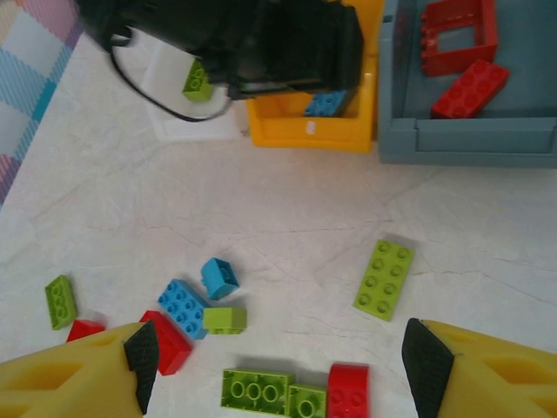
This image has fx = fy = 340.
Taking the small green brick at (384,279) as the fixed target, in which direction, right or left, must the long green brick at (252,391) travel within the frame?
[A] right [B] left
A
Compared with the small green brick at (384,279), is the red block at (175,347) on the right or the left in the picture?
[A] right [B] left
B
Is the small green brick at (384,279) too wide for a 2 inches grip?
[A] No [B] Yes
A
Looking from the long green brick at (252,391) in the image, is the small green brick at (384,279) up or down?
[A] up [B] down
A
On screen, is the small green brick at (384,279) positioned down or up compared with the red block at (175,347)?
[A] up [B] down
A
